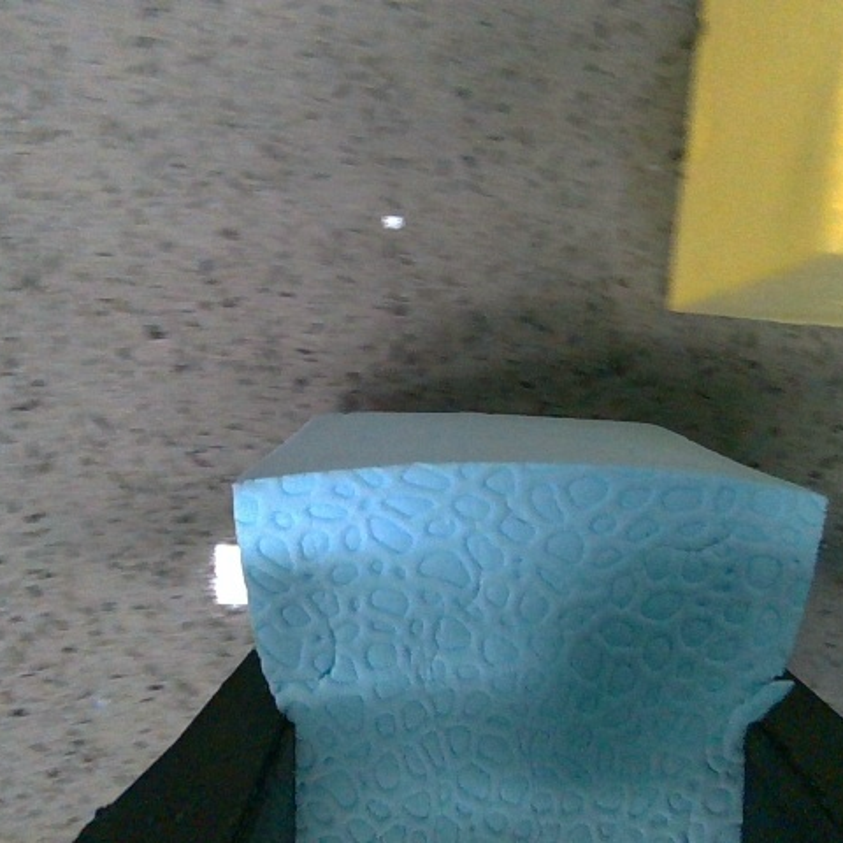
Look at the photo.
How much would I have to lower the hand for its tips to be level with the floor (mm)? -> The tips are 29 mm up.
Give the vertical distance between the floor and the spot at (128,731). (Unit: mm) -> Its height is 0 mm.
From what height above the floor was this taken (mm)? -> The camera is at 127 mm.
